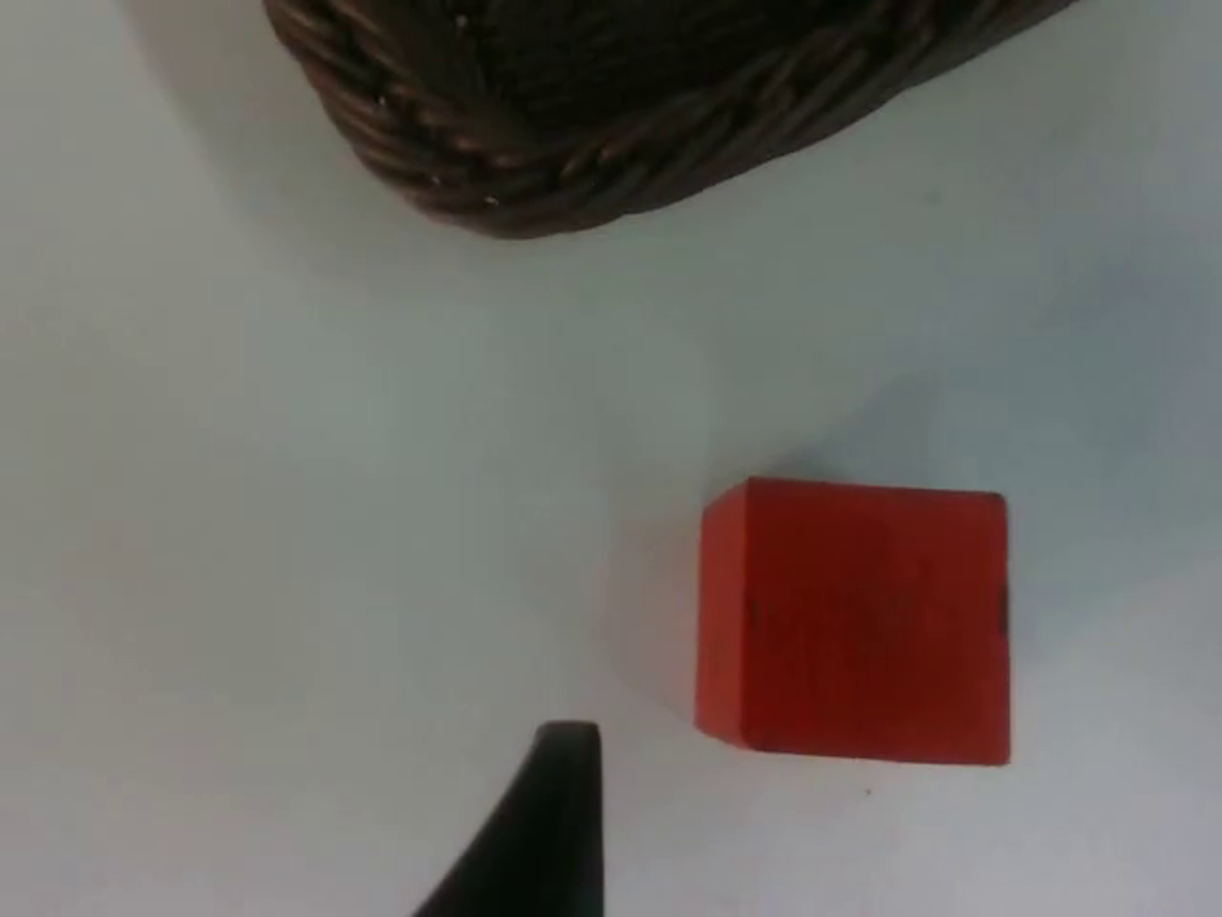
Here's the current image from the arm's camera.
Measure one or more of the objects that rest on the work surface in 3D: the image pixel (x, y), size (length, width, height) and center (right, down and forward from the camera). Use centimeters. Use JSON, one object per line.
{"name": "red cube", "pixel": [856, 621], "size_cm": [5.0, 4.7, 5.2], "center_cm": [4.4, 3.3, 23.0]}

